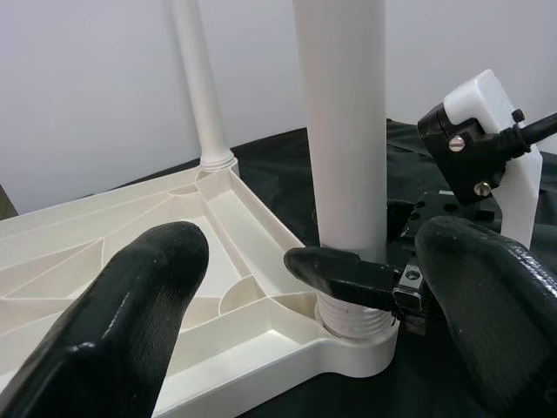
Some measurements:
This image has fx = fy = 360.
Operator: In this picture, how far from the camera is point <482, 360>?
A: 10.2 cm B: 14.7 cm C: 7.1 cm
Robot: C
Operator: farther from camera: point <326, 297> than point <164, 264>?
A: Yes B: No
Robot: A
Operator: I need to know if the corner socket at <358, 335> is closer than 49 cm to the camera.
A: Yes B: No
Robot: A
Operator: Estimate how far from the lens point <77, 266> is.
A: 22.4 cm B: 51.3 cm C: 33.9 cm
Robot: C
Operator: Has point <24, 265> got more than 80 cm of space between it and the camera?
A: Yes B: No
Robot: B
